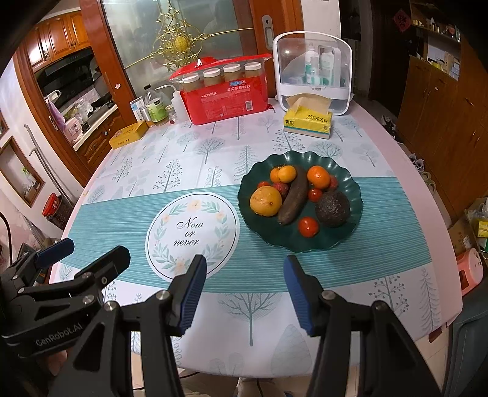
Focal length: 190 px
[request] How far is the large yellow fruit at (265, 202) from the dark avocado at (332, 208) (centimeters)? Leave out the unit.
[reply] 11.1
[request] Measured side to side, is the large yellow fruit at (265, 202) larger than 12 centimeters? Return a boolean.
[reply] false
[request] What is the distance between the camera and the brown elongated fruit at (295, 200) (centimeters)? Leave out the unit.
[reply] 30.7
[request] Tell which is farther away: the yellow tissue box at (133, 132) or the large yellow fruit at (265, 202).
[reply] yellow tissue box
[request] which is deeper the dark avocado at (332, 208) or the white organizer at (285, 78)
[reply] white organizer
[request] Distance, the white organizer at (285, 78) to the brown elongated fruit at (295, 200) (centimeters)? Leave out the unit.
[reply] 43.9
